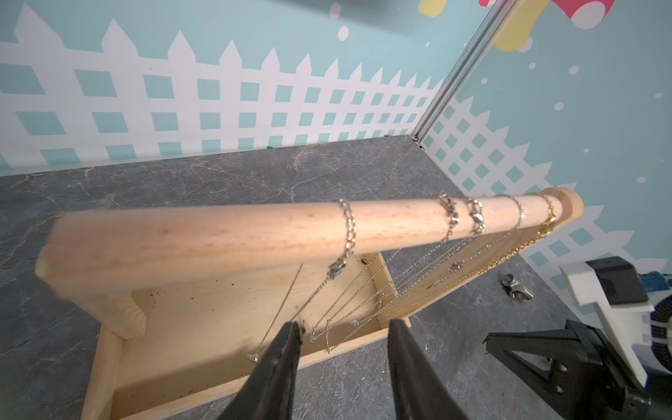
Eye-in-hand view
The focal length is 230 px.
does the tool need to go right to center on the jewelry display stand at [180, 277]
Nope
